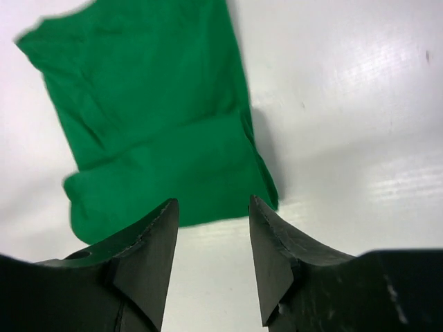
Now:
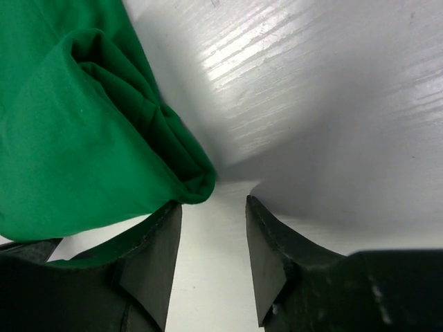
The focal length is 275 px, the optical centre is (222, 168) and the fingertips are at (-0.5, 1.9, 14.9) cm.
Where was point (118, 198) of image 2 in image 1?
[219, 207]
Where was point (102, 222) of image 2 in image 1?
[196, 222]
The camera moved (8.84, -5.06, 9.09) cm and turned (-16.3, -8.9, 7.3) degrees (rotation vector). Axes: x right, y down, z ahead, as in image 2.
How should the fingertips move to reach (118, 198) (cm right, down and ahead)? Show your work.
Same point in image 1: (219, 207)
Lens distortion: small
Without the rotation = (219, 207) rotated by (16.3, 8.9, -7.3) degrees = (262, 126)
Parallax in x = 262 - 118 = 144 px
Pixels from centre = 262 - 222 = 40 px
Depth = (focal length * move right - pixels from centre * move ahead) / parallax = (275 * 8.84 - 40 * 9.09) / 144 = (2431 - 363.6) / 144 = 2067.4 / 144 = 14.4 cm
Right of the camera = (x - centre x) * depth / focal length = (118 - 222) * 14.4 / 275 = -5.4 cm
Down from the camera = (y - centre y) * depth / focal length = (198 - 168) * 14.4 / 275 = 1.6 cm
From the fingertips = (right, down, depth) - fingertips = (-5.4, 1.6, 14.4) - (-0.5, 1.9, 14.9) = (-4.9, -0.3, -0.5) cm
Would the fingertips close on that exact spot? maybe
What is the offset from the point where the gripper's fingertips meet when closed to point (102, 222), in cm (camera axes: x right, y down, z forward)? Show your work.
Same point in image 1: (196, 222)
Lens distortion: small
Without the rotation = (196, 222) rotated by (16.3, 8.9, -7.3) degrees = (241, 143)
Parallax in x = 241 - 102 = 139 px
Pixels from centre = 241 - 222 = 19 px
Depth = (focal length * move right - pixels from centre * move ahead) / parallax = (275 * 8.84 - 19 * 9.09) / 139 = (2431 - 172.71) / 139 = 2258.29 / 139 = 16.2 cm
Right of the camera = (x - centre x) * depth / focal length = (102 - 222) * 16.2 / 275 = -7.1 cm
Down from the camera = (y - centre y) * depth / focal length = (222 - 168) * 16.2 / 275 = 3.2 cm
From the fingertips = (right, down, depth) - fingertips = (-7.1, 3.2, 16.2) - (-0.5, 1.9, 14.9) = (-6.6, 1.3, 1.3) cm
Would the fingertips close on that exact spot? no
